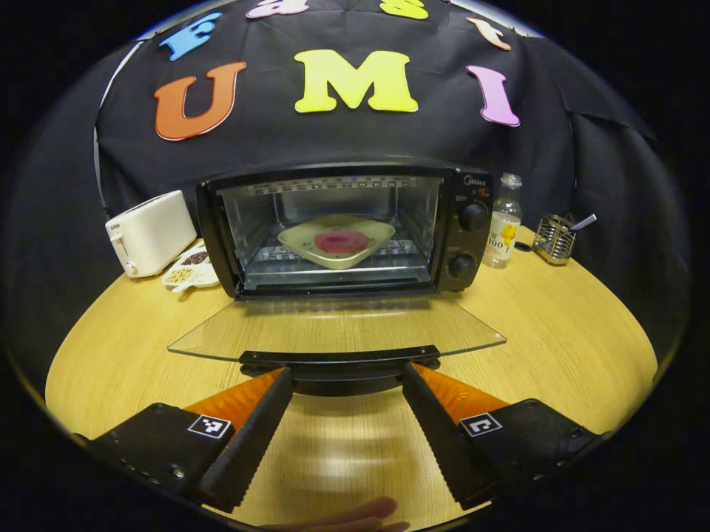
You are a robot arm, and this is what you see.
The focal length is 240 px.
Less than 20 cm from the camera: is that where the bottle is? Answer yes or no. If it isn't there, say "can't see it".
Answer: no
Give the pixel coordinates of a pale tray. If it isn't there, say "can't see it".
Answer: (336, 239)
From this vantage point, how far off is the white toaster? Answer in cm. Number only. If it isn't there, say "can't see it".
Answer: 35.2
